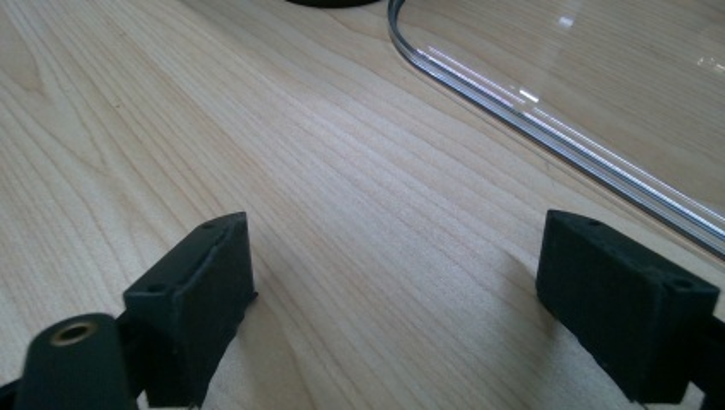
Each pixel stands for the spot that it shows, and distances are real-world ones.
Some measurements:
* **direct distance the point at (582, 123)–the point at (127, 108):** 16.1 cm
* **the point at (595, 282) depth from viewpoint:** 7.0 cm
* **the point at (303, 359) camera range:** 9.3 cm
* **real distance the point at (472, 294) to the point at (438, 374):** 2.3 cm
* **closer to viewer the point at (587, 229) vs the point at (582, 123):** the point at (587, 229)
